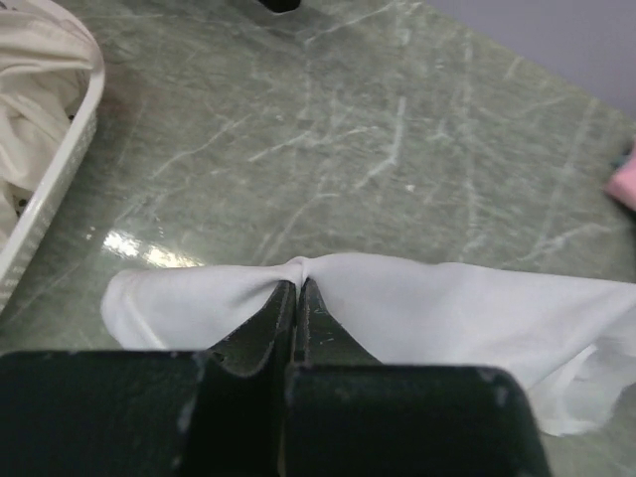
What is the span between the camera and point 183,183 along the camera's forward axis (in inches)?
15.82

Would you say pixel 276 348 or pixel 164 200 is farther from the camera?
pixel 164 200

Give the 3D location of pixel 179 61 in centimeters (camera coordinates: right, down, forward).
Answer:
(-15.3, -20.1, 43.1)

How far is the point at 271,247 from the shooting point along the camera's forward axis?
413mm

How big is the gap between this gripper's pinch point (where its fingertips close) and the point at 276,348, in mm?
67

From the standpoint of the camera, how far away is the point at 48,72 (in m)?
0.314

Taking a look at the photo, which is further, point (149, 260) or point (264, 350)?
point (149, 260)

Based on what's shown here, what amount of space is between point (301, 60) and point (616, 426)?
60.5 centimetres

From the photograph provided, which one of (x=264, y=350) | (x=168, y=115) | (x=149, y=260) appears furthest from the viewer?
(x=168, y=115)

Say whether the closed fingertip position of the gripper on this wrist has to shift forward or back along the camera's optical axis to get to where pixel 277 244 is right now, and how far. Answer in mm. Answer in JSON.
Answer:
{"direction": "forward", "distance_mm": 266}

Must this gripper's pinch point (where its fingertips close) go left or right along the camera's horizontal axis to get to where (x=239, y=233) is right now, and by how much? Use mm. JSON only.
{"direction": "left", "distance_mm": 74}

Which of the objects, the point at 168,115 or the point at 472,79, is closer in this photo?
the point at 168,115

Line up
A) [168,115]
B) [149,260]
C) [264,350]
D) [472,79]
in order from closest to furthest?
[264,350] < [149,260] < [168,115] < [472,79]

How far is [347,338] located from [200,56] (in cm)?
44.3

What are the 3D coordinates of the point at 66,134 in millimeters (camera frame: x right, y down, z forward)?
(-211, -89, 324)

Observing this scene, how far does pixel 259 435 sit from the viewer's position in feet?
0.198

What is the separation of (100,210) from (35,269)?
76 millimetres

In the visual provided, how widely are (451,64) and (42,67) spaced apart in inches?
19.19

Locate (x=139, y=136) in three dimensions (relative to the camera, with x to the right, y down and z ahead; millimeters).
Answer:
(-183, -108, 399)

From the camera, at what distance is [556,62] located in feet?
1.910

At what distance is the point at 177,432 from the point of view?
3.2cm

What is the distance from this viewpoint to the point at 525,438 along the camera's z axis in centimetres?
3.0

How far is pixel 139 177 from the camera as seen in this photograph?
1.280 feet

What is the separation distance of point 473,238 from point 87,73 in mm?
444

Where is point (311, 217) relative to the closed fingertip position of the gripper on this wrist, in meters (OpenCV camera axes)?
(0.000, -0.044, 0.284)

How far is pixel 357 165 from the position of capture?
1.524ft
